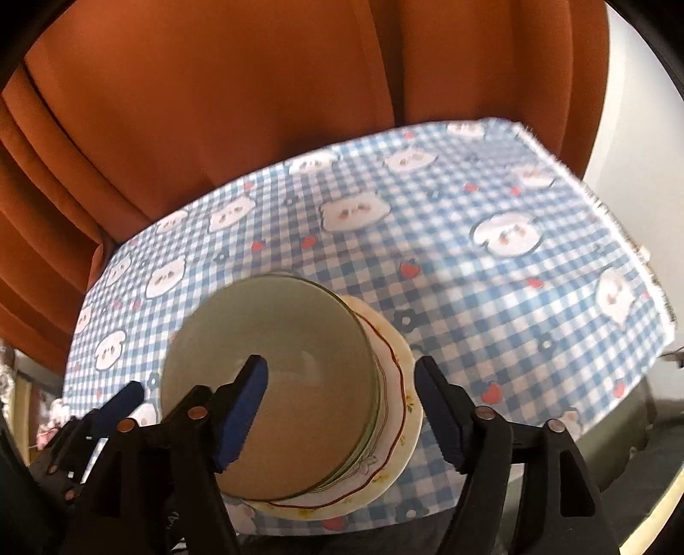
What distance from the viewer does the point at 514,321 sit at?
23.2 cm

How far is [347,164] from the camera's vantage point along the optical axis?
43.9 centimetres

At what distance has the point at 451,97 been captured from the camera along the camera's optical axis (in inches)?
16.11

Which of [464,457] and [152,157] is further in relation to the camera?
[152,157]

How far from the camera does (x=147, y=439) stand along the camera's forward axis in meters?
0.06

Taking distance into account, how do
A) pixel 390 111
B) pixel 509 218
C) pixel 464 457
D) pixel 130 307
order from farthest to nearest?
pixel 390 111
pixel 130 307
pixel 509 218
pixel 464 457

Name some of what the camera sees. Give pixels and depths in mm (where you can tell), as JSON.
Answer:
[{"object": "green bowl", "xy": [274, 376]}, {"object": "blue checked tablecloth", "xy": [492, 299], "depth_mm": 250}]

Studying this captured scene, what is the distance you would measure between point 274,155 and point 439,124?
35.2cm

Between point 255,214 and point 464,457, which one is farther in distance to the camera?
point 255,214

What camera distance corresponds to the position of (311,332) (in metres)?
0.15

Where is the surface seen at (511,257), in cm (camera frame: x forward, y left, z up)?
(27.1, -21.1, 4.3)

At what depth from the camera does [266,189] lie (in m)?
0.45

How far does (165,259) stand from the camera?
16.32 inches

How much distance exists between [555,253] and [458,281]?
159 millimetres

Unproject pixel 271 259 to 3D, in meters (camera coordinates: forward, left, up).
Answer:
(0.346, 0.092, 0.046)

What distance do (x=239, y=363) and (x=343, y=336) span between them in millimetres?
79

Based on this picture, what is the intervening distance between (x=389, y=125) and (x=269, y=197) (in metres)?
0.29

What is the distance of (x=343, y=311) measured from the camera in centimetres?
13.6
